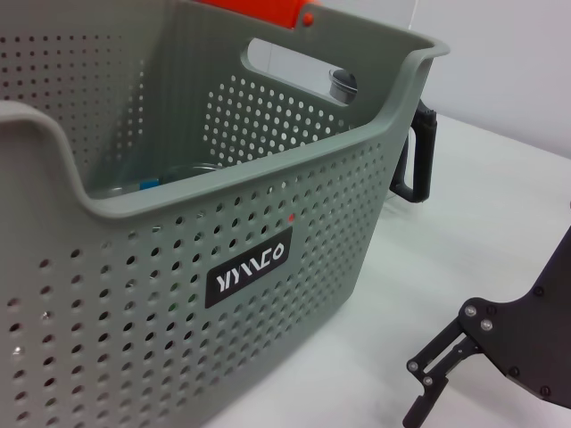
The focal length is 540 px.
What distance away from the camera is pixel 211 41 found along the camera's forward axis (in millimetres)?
457

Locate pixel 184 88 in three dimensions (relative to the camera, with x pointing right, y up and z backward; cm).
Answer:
(-8.4, 11.3, -47.7)

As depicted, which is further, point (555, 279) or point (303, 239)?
point (303, 239)

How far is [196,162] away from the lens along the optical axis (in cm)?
50.2

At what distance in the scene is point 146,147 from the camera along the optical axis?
49.0cm

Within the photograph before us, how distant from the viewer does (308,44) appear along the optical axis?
0.410 metres

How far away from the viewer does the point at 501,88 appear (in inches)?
33.71

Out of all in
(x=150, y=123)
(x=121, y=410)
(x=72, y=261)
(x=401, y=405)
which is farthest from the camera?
(x=150, y=123)

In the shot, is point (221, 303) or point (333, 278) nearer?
point (221, 303)

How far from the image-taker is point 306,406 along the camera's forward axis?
317 mm

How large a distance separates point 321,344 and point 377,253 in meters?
0.139

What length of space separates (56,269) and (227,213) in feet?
0.235

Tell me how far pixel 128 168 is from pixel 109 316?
0.309 meters

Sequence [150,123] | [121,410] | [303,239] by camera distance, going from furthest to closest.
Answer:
[150,123], [303,239], [121,410]

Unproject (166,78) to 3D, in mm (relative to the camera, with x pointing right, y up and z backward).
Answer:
(-98, 120, -471)

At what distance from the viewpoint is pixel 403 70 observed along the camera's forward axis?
29.1 centimetres

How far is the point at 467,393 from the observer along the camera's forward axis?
349mm

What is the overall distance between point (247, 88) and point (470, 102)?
0.554 m

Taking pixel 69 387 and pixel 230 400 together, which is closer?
pixel 69 387

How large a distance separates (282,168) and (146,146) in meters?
0.297

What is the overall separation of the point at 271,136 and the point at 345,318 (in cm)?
16.3

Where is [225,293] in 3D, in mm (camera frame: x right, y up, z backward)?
(-25, -34, -244)

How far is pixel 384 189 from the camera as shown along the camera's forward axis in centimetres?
35.7
